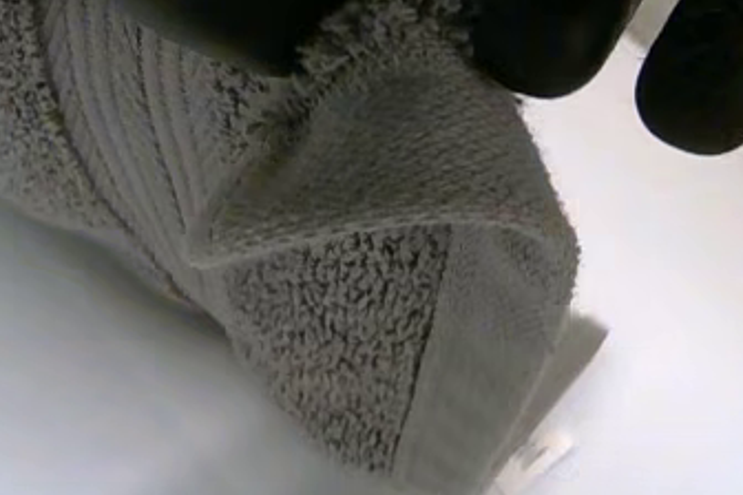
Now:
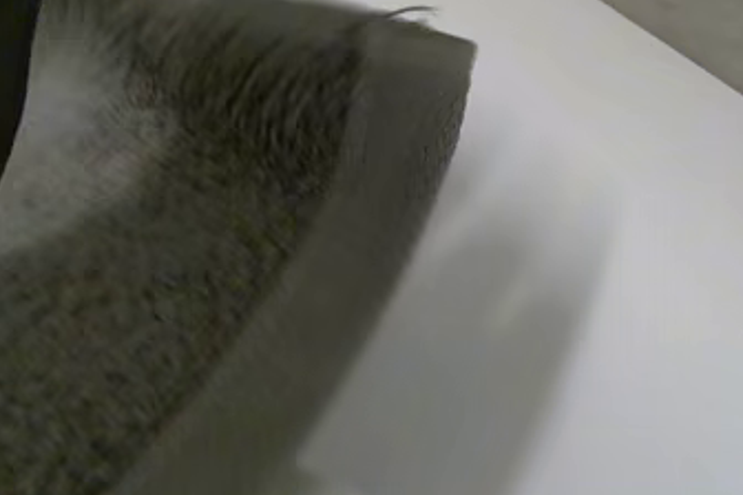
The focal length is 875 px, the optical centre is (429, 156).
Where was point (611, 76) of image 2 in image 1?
out of view
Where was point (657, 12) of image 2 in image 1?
out of view
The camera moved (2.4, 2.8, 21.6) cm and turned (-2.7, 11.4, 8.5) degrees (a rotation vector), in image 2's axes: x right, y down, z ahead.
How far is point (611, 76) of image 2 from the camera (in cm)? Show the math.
Match in image 1: out of view, so can't triangulate
Depth by eye ≈ 44.4 cm
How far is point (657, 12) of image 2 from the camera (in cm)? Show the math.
Match in image 1: out of view, so can't triangulate
Depth by eye ≈ 50.1 cm
